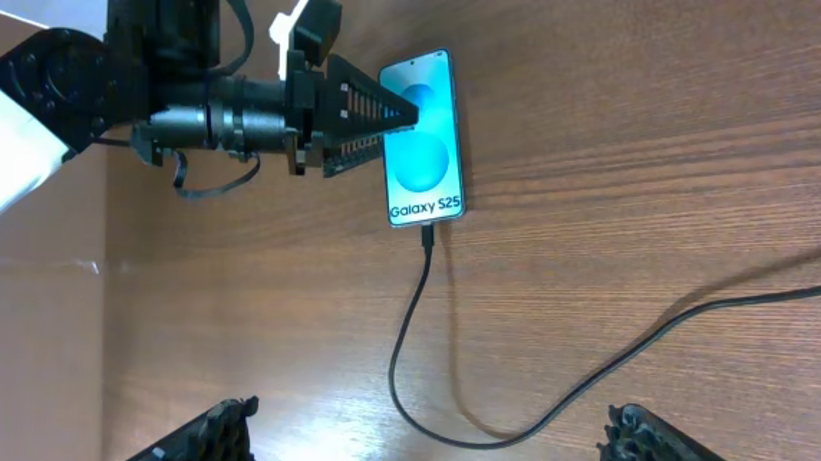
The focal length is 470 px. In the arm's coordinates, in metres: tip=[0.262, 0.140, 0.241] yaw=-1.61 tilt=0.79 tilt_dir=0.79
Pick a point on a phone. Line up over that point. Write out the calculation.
Phone: pixel (425, 200)
Where the gripper would land: (659, 335)
Gap right in the picture ≈ -0.179 m
Gap up in the picture ≈ 0.105 m
Picture right, in the arm's axes = (cos(yaw), sin(yaw)) = (cos(-1.61), sin(-1.61)) = (-0.039, -0.999)
Picture up, in the arm's axes = (-sin(yaw), cos(yaw)) = (0.999, -0.039)
Move = gap right · picture right + gap up · picture up = -0.179 · (-0.039, -0.999) + 0.105 · (0.999, -0.039) = (0.112, 0.175) m
Target = tip + move = (0.262, 0.140) + (0.112, 0.175) = (0.374, 0.315) m
Length of the move = √(0.112² + 0.175²) = 0.208 m
Lined up before the move (within 0.02 m)? 0.208 ≥ 0.02, so no
